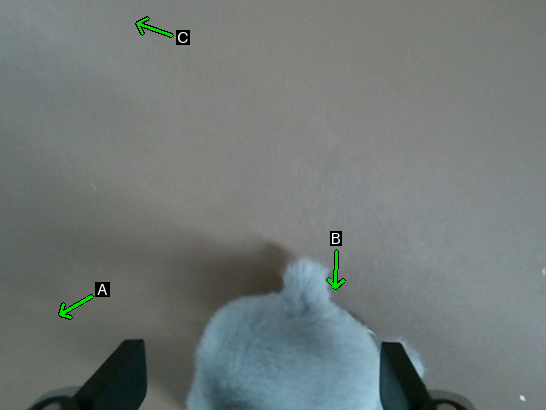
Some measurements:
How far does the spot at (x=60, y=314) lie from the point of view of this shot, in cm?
20.5
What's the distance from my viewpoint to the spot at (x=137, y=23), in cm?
19.8
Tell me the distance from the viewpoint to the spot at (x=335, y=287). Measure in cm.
22.9
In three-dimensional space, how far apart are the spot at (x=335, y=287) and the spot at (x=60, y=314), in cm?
14.1
